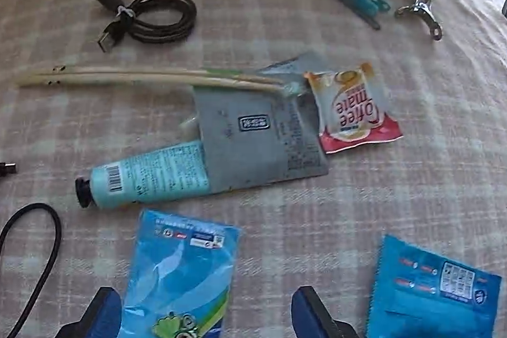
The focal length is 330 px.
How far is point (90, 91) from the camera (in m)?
0.225
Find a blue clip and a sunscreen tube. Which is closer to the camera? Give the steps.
Blue clip: at (368, 2), depth ~ 23.7 cm
Sunscreen tube: at (169, 174), depth ~ 19.3 cm
Compare the depths: 19.3 < 23.7
Closer: sunscreen tube
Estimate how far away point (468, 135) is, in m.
0.197
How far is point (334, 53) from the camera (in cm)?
22.5
